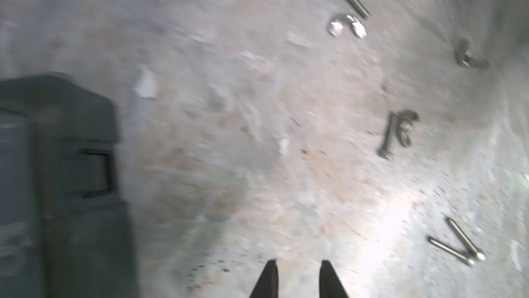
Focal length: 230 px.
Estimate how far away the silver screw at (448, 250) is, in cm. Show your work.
True span ~ 4.3 cm
Opposite edges: (428, 240), (474, 264)
Span in pixels = sqrt((474 - 428)**2 + (264 - 240)**2) = 52 px
Depth = focal length * true span / span in pixels = 230 * 4.3 / 52 = 19.0 cm
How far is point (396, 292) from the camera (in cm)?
18.4
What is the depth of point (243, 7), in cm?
18.7
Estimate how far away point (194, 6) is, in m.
0.184
